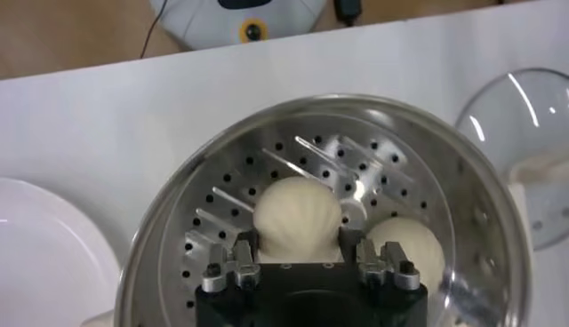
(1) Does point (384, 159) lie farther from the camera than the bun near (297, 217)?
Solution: yes
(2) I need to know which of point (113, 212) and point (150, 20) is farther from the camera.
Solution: Point (150, 20) is farther.
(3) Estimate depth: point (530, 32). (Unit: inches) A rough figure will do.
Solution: Somewhere near 18 inches.
